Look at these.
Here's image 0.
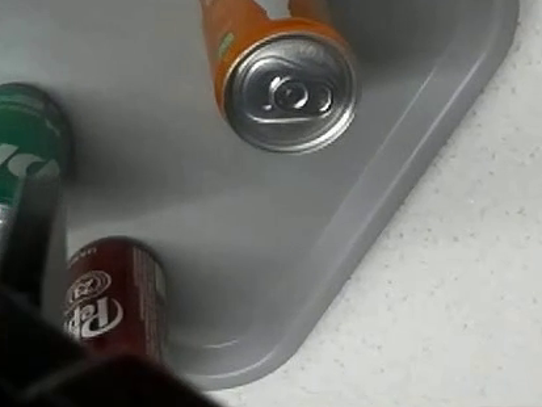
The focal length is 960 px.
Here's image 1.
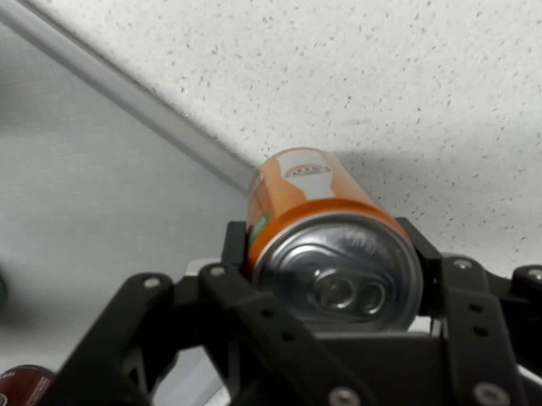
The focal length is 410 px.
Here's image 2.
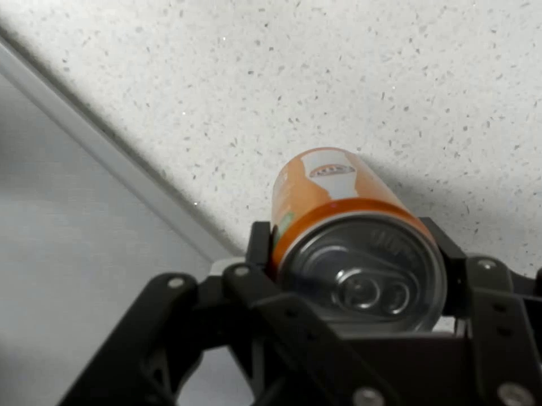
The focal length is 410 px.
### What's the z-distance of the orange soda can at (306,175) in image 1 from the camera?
roughly 166 millimeters

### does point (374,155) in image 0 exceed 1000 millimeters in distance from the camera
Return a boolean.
false

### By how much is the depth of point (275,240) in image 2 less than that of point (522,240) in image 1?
164 millimeters

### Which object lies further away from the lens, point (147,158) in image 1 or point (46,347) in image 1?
point (46,347) in image 1

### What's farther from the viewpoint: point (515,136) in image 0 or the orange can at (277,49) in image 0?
point (515,136) in image 0

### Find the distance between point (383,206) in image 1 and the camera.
roughly 292 millimeters

